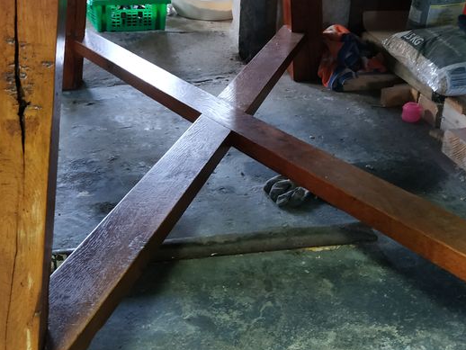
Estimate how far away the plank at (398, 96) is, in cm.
198.8
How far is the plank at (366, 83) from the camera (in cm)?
210.3
